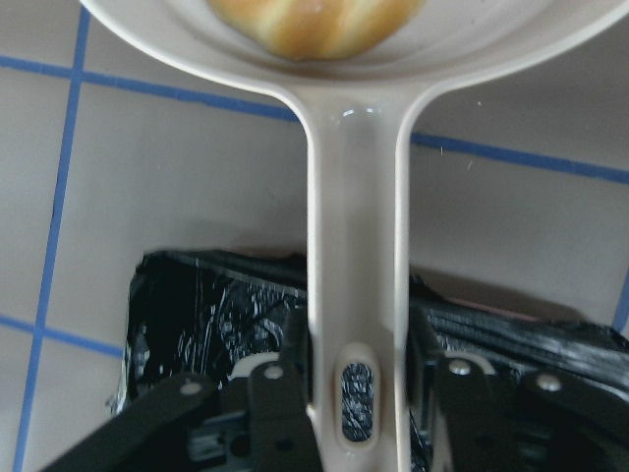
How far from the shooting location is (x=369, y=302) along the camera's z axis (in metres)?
0.152

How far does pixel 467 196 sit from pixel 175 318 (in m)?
0.233

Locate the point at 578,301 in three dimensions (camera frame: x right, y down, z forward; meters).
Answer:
(0.192, 0.050, 0.344)

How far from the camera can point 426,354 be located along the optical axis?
12.5 centimetres

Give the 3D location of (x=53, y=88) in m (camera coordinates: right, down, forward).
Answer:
(-0.224, -0.121, 0.381)

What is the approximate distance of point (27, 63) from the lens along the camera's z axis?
382 millimetres

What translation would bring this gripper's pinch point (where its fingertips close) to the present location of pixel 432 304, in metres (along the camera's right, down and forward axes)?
(0.059, 0.006, 0.134)

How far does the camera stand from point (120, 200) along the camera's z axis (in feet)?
1.251

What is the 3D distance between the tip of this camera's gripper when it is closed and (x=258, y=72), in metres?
0.106

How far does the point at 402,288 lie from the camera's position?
14.5 cm

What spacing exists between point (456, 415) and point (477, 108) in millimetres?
297

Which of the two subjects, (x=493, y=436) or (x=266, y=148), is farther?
(x=266, y=148)

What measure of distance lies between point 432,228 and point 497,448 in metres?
0.285

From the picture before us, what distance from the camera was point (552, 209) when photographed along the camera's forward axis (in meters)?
0.342

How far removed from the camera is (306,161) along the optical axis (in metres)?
0.360

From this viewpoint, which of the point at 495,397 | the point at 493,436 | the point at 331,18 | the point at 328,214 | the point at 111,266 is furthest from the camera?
the point at 111,266

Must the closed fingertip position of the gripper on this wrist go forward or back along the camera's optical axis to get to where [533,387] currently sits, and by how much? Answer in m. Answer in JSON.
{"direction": "back", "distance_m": 0.054}

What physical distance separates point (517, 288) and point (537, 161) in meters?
0.096

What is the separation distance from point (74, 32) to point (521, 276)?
0.406m

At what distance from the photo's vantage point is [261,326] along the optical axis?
0.319 m

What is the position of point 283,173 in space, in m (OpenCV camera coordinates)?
(-0.031, -0.048, 0.363)

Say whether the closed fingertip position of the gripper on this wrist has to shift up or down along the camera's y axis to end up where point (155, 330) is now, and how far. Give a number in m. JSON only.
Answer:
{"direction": "down", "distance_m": 0.031}

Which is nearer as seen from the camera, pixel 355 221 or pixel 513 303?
pixel 355 221

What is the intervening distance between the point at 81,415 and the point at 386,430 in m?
0.349

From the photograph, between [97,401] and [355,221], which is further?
[97,401]

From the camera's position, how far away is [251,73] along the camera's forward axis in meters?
0.164

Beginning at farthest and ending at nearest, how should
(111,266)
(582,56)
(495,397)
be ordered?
(111,266), (582,56), (495,397)
